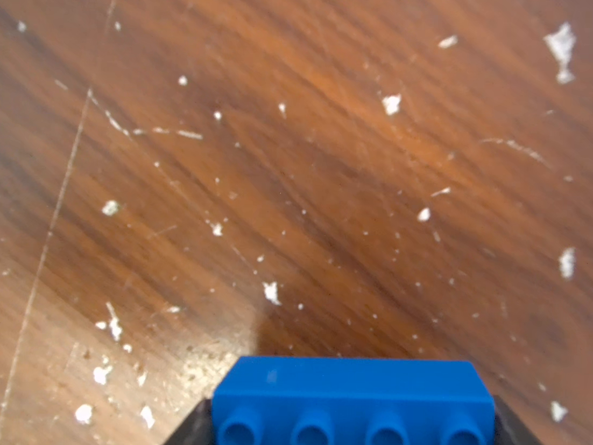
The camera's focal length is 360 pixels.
Input: Compute the distance from the fingertips to the oblong blue studded plastic brick at (x=354, y=426).
Output: Estimated at 22 mm.
